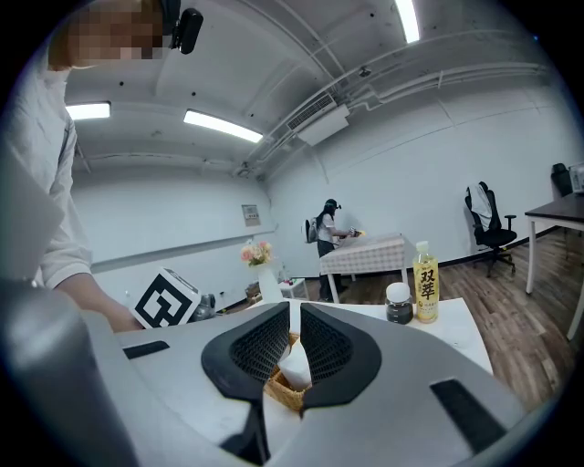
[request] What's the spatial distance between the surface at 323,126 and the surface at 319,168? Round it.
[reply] 86 centimetres
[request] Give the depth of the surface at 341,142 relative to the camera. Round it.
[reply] 235 centimetres
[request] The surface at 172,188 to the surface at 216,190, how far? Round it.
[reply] 91 centimetres
